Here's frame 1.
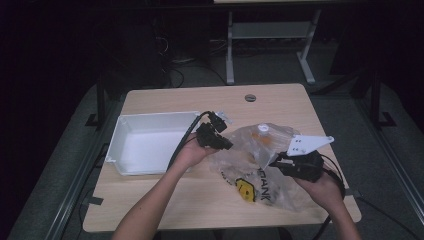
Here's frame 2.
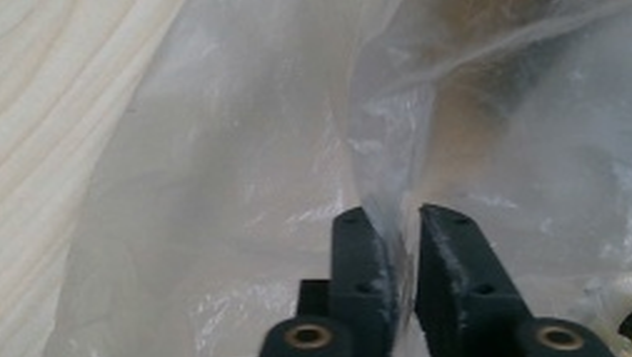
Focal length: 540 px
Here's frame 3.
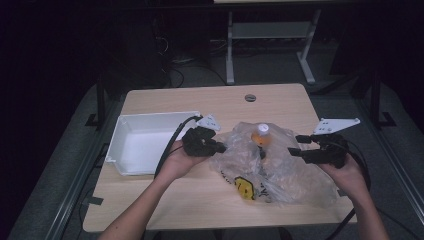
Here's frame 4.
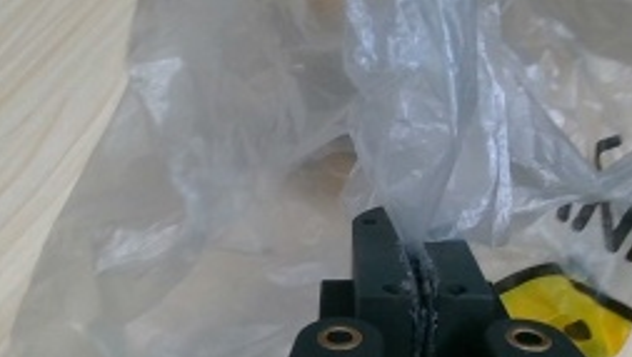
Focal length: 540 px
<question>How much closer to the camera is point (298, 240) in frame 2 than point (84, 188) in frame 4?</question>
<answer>7.9 cm</answer>
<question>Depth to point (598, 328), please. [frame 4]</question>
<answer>21.6 cm</answer>
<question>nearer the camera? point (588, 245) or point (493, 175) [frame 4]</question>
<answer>Point (493, 175)</answer>
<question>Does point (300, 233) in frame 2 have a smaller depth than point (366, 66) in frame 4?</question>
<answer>No</answer>
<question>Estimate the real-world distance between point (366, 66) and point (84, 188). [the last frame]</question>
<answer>20.0 cm</answer>
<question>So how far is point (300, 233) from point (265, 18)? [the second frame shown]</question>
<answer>9.2 cm</answer>
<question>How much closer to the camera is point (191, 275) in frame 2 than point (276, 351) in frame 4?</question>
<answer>3.5 cm</answer>
